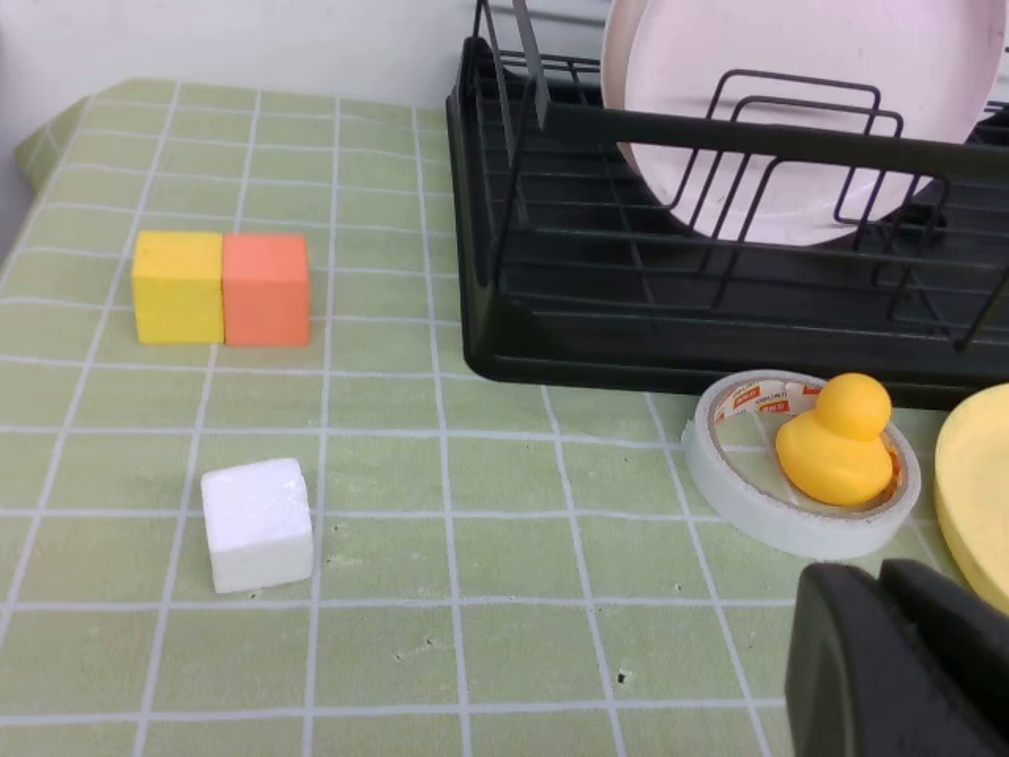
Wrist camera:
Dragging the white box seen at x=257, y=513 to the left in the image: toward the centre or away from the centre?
away from the centre
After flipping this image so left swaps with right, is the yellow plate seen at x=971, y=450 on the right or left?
left
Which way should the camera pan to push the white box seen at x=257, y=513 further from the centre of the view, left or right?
right
